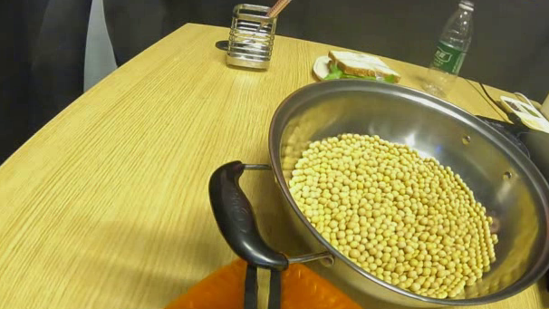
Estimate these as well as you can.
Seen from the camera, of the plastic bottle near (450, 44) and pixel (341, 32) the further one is pixel (341, 32).
